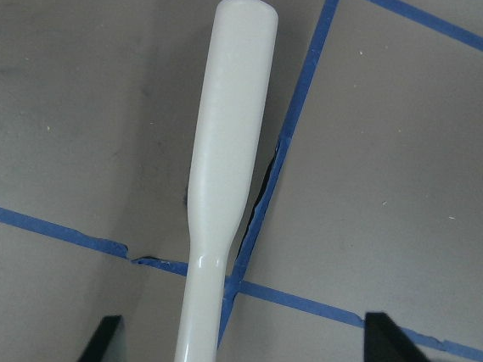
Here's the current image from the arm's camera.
the white plastic brush handle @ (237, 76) along-axis distance ahead of gripper = 8.7cm
